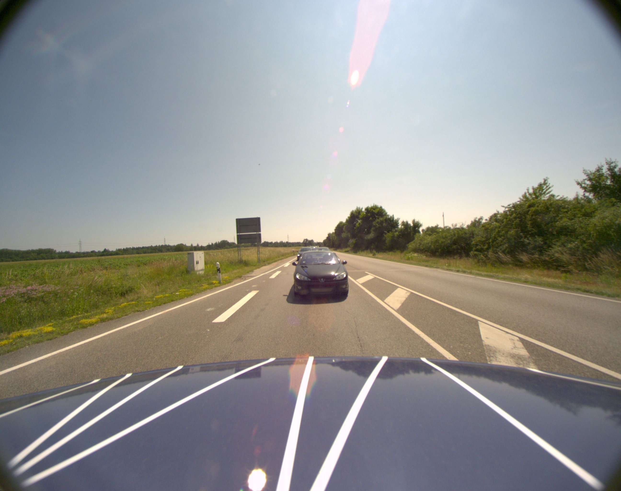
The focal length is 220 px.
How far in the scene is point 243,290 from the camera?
8.75m

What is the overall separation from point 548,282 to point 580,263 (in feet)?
9.57

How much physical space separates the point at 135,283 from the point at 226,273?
16.5 feet

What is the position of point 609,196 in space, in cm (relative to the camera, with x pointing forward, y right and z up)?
(1285, 1753, 303)

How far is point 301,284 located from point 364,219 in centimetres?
4358

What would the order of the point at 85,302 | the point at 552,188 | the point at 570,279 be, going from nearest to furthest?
the point at 85,302 < the point at 570,279 < the point at 552,188

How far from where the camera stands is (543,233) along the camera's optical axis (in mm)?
12649

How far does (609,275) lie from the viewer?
28.6 ft

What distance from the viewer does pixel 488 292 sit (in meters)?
7.30

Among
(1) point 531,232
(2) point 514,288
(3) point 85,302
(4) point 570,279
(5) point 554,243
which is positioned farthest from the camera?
(1) point 531,232

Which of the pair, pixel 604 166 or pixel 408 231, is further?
pixel 408 231

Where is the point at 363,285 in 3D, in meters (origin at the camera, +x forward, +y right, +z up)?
(8.85, 2.08, -1.52)

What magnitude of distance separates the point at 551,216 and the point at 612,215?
2.42m

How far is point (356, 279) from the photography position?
1042 cm

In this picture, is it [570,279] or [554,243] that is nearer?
[570,279]

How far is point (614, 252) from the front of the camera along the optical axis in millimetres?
9520

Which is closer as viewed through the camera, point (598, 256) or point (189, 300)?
point (189, 300)

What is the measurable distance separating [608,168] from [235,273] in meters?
24.1

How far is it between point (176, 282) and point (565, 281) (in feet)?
54.4

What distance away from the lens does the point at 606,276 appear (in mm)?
8837

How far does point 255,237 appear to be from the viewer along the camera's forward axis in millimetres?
20295

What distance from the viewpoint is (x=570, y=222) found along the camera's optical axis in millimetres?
12109

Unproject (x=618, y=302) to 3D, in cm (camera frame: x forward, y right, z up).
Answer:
(560, 788, -141)
